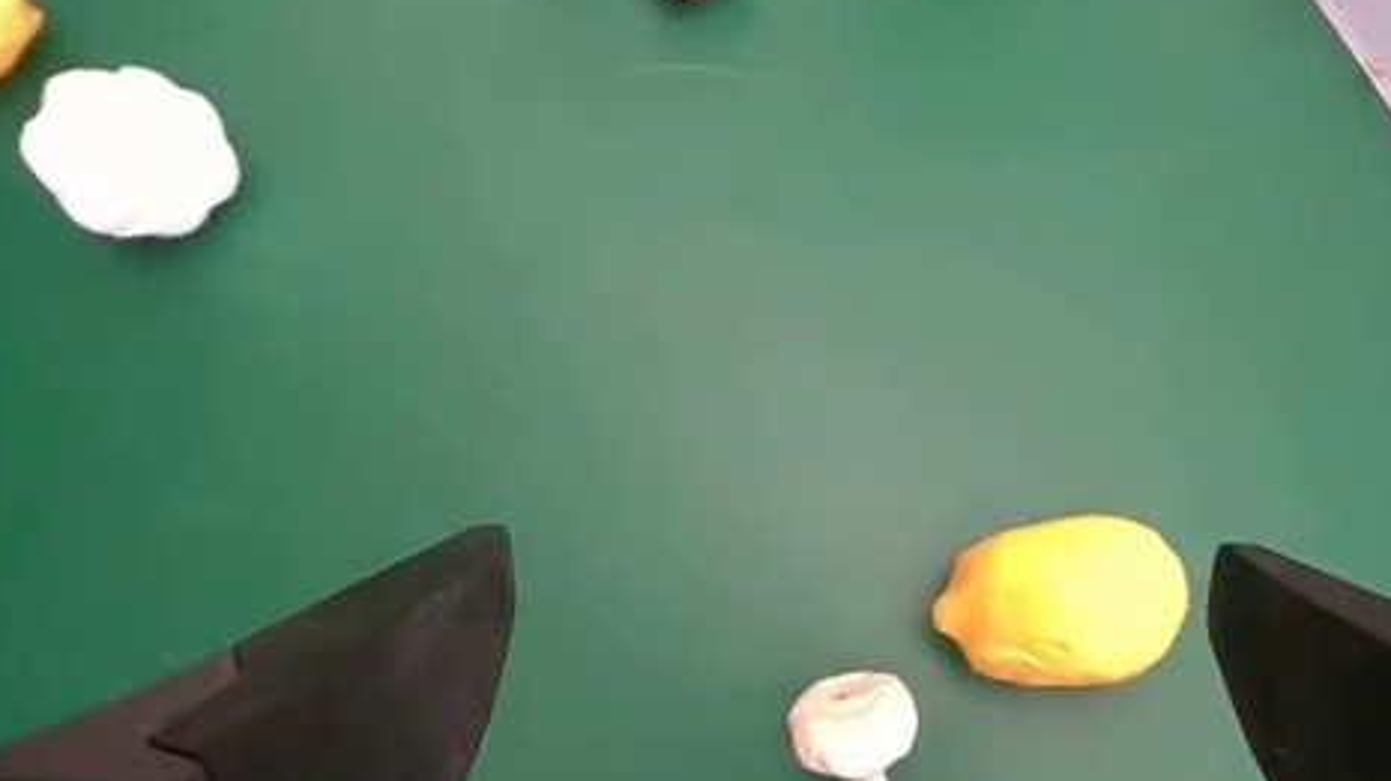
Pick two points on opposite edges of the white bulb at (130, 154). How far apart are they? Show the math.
Physical span ~ 5.6 cm
Edges: (130, 67), (130, 237)
Span in the image = 237 - 67 = 170 px
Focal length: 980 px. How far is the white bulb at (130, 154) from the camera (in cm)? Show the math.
Depth = focal length * physical span / span in the image = 980 * 5.6 / 170 = 32.3 cm
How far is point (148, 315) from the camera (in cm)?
34.0
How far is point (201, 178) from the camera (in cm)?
33.3
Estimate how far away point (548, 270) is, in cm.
34.0
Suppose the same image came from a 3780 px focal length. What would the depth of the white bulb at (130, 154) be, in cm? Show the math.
Depth = focal length * physical span / span in the image = 3780 * 5.6 / 170 = 124.5 cm
